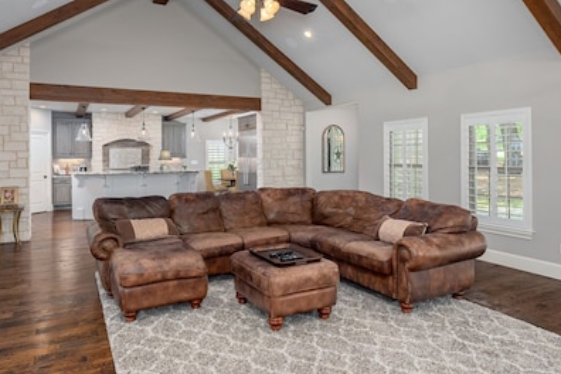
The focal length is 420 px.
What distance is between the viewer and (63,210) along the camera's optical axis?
1127 cm

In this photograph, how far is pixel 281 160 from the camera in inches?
361

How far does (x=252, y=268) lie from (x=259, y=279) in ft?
0.59

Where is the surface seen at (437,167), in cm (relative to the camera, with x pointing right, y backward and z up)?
(234, -638, 31)

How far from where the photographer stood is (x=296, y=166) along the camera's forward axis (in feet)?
30.8

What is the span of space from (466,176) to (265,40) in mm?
4270

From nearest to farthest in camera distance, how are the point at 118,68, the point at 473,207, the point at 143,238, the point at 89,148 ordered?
the point at 143,238
the point at 473,207
the point at 118,68
the point at 89,148

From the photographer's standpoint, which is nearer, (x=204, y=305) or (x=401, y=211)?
(x=204, y=305)

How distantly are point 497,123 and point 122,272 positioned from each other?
191 inches

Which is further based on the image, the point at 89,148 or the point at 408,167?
the point at 89,148

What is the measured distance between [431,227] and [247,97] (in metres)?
5.32

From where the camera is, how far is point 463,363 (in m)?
2.96

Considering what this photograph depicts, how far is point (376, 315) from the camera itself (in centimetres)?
380

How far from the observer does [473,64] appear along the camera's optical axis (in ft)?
18.7

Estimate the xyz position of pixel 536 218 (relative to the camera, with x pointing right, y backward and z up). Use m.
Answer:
(3.07, -5.21, -0.36)

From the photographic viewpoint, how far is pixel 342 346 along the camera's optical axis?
3175mm

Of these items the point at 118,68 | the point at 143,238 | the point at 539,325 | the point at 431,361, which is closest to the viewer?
the point at 431,361

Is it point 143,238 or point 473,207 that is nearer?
point 143,238

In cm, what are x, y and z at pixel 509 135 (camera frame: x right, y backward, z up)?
(290, -540, 68)

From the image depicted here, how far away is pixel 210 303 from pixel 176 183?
21.6 ft

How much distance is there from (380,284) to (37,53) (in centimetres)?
647

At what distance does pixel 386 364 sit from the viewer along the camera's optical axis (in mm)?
2910

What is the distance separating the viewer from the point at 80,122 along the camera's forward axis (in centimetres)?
1170
